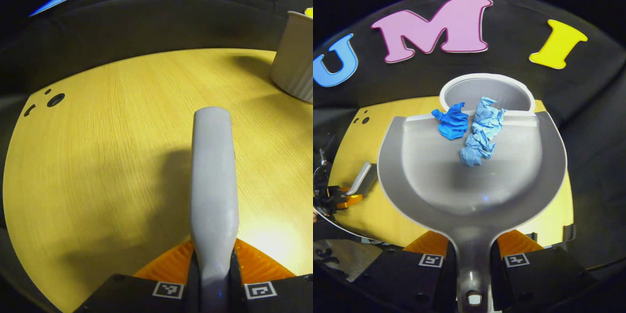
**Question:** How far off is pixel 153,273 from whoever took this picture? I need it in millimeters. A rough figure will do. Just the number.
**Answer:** 88

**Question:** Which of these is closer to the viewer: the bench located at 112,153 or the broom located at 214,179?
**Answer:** broom

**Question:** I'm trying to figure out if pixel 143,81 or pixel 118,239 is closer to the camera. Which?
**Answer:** pixel 118,239

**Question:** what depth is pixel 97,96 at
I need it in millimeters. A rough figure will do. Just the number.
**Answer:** 342

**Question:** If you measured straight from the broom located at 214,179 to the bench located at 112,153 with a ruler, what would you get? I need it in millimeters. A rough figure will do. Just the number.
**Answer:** 181

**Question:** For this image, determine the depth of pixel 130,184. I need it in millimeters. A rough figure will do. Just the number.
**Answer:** 225

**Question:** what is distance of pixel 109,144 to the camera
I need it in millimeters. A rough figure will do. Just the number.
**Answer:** 265

